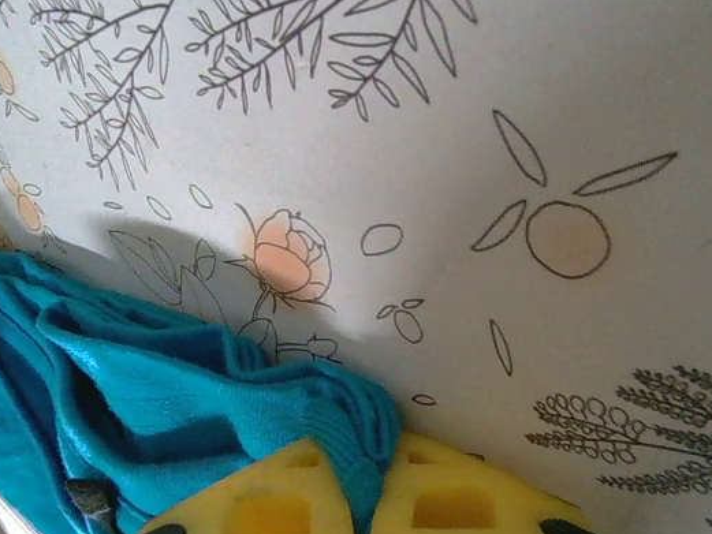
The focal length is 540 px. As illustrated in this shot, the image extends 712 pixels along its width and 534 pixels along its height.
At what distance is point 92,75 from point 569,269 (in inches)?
3.66

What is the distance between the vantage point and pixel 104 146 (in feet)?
0.360

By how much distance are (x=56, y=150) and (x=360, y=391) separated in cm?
9.4

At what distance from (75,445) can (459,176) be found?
11.4cm

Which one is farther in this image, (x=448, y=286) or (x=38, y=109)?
(x=38, y=109)

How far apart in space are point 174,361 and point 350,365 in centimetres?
3.3

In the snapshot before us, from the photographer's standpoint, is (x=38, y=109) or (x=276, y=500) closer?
(x=276, y=500)

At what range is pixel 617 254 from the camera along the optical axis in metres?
0.056

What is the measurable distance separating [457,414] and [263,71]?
0.058 metres

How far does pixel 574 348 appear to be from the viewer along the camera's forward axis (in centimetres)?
6.4

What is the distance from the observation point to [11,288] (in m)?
0.149

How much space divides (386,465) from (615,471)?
0.101 feet

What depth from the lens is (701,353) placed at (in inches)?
2.17

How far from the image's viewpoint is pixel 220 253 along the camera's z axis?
10.1cm

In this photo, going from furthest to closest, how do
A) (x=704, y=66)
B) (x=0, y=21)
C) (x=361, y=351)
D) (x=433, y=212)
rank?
1. (x=0, y=21)
2. (x=361, y=351)
3. (x=433, y=212)
4. (x=704, y=66)

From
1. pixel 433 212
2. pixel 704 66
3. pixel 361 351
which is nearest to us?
pixel 704 66

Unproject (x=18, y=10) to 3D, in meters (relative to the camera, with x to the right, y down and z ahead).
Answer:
(-0.069, -0.053, 0.107)

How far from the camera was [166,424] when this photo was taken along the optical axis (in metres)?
0.106

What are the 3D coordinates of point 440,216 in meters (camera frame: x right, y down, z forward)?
(0.011, -0.006, 0.067)

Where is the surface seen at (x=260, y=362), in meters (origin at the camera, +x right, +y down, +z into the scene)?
(-0.019, 0.018, 0.104)

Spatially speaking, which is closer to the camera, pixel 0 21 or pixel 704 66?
pixel 704 66

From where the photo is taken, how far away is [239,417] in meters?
0.092

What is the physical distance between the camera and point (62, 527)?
0.197 m
